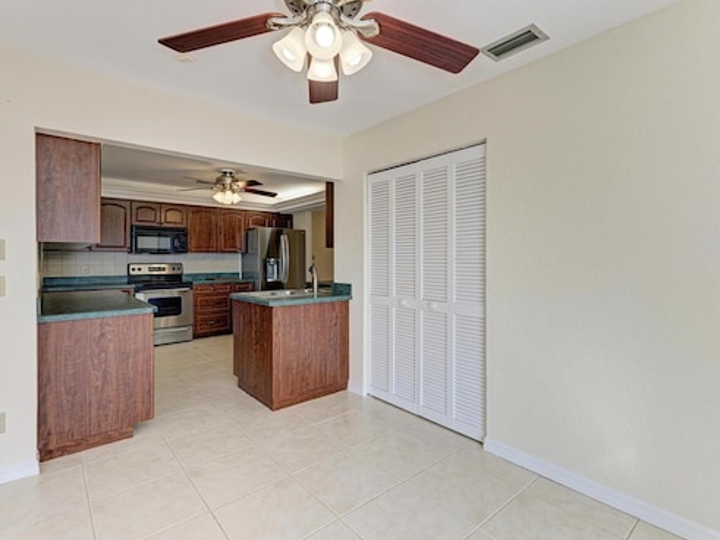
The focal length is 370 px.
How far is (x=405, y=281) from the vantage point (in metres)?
3.09

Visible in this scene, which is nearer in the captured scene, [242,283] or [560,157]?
[560,157]

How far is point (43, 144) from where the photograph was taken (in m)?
2.21

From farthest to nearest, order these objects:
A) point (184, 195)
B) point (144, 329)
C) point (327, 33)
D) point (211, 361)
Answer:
point (184, 195), point (211, 361), point (144, 329), point (327, 33)

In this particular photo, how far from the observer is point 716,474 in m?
1.67

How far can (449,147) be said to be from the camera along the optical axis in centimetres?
267

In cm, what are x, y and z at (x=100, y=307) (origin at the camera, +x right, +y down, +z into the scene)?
(-187, 26, 264)

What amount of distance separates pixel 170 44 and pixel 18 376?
202 centimetres

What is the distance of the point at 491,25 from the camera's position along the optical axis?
1846 mm

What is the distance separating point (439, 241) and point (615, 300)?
3.88 feet

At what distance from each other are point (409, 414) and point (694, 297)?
2.03 meters

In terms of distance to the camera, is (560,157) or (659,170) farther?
(560,157)

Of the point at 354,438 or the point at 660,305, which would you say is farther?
the point at 354,438

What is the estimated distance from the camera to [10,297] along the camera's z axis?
2.06 m

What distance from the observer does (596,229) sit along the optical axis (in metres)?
1.99

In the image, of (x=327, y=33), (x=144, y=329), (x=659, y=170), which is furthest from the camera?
(x=144, y=329)

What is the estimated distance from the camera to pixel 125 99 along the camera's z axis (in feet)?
7.74

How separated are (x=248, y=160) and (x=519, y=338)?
2.37 metres

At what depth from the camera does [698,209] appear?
5.51 ft

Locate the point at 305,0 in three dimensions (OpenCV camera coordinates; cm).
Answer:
(-19, -94, 126)

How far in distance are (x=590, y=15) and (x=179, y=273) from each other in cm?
602

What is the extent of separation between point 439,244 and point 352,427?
1.51 m

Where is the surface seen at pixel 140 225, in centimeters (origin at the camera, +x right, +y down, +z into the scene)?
(-325, -67, 539)
